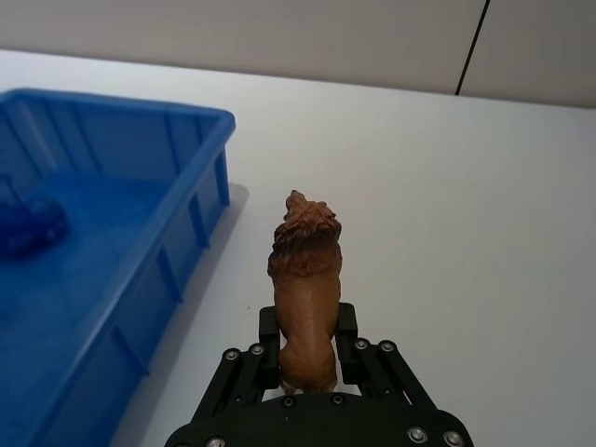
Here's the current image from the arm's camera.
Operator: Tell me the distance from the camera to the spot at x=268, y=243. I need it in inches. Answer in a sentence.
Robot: The spot at x=268, y=243 sits about 10.8 inches away.
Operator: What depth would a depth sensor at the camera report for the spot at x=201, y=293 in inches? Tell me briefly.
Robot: 9.3 inches or so.
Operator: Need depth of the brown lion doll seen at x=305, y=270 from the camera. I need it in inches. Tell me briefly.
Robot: Around 6.2 inches.
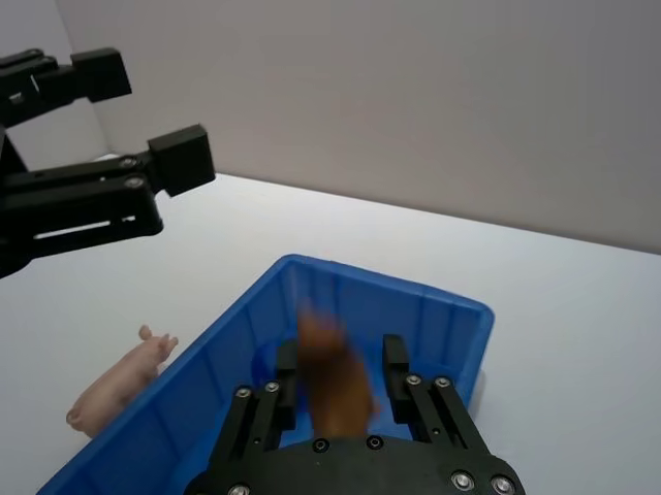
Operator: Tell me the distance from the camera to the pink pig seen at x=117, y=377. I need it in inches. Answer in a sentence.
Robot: The pink pig seen at x=117, y=377 sits about 11.4 inches away.
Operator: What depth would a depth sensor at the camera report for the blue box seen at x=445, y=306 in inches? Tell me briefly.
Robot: 11.9 inches or so.
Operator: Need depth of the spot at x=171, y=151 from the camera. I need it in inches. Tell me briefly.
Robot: Around 5.1 inches.
